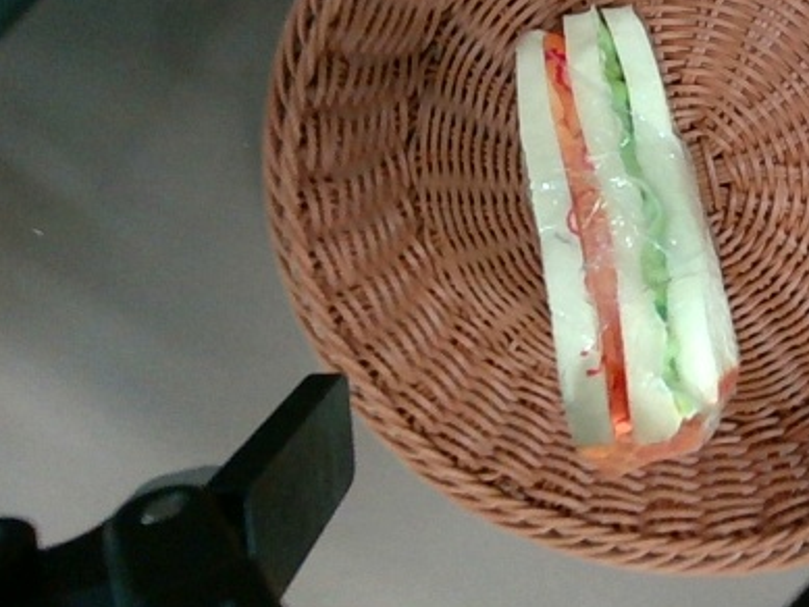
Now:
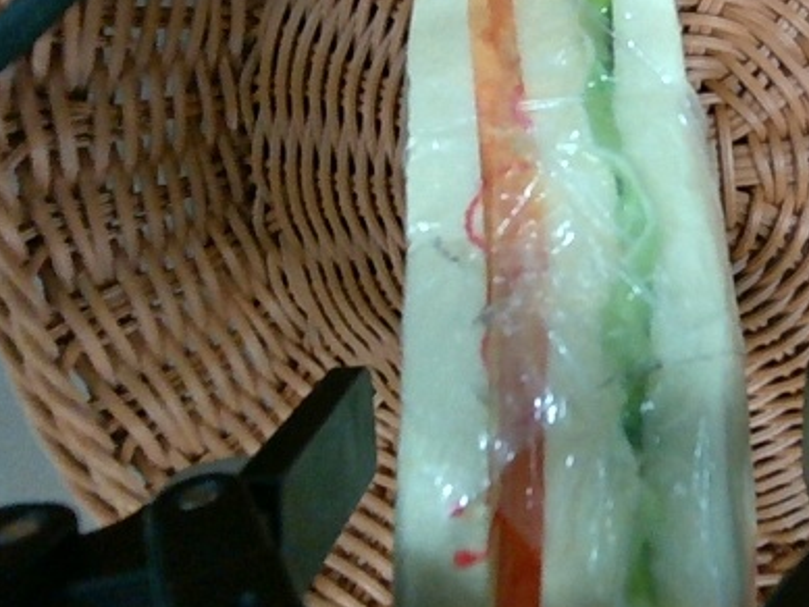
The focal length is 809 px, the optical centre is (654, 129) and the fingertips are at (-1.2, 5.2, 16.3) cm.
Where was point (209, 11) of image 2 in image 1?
[388, 117]
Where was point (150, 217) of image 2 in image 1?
[370, 244]
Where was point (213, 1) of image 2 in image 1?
[390, 110]
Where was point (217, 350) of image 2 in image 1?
[415, 321]
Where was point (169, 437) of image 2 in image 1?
[399, 374]
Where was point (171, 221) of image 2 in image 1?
[380, 245]
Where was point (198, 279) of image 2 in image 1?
[399, 279]
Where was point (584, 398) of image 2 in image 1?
[636, 298]
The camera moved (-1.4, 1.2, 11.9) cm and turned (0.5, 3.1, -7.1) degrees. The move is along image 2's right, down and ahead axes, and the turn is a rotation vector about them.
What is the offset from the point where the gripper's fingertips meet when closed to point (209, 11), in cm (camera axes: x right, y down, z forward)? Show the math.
Same point in image 1: (388, 117)
Lens distortion: small
Without the rotation = (388, 117) rotated by (-0.5, -3.1, 7.1) degrees = (342, 88)
Shift in x = 342 − 209 = 133 px
Pixels from centre = 342 − 654 = -312 px
Depth = (focal length × move right − pixels from centre × move ahead) ÷ shift = (809 × (-1.4) − (-312) × 11.9) ÷ 133 = (-1132.6 − (-3712.8)) ÷ 133 = 2580.2 ÷ 133 = 19.4 cm
Right of the camera = (x − centre x) × depth ÷ focal length = (209 − 654) × 19.4 ÷ 809 = -10.7 cm
Down from the camera = (y − centre y) × depth ÷ focal length = (11 − 129) × 19.4 ÷ 809 = -2.8 cm
From the fingertips = (right, down, depth) − fingertips = (-10.7, -2.8, 19.4) − (-1.2, 5.2, 16.3) = (-9.5, -8.0, 3.1) cm
Would the fingertips close on that exact spot? no
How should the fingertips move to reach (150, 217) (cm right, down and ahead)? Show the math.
Same point in image 1: (370, 244)
Lens distortion: small
Without the rotation = (370, 244) rotated by (-0.5, -3.1, 7.1) degrees = (307, 214)
Shift in x = 307 − 150 = 157 px
Pixels from centre = 307 − 654 = -347 px
Depth = (focal length × move right − pixels from centre × move ahead) ÷ shift = (809 × (-1.4) − (-347) × 11.9) ÷ 157 = (-1132.6 − (-4129.3)) ÷ 157 = 2996.7 ÷ 157 = 19.1 cm
Right of the camera = (x − centre x) × depth ÷ focal length = (150 − 654) × 19.1 ÷ 809 = -11.9 cm
Down from the camera = (y − centre y) × depth ÷ focal length = (217 − 129) × 19.1 ÷ 809 = 2.1 cm
From the fingertips = (right, down, depth) − fingertips = (-11.9, 2.1, 19.1) − (-1.2, 5.2, 16.3) = (-10.7, -3.1, 2.8) cm
Would the fingertips close on that exact spot? no
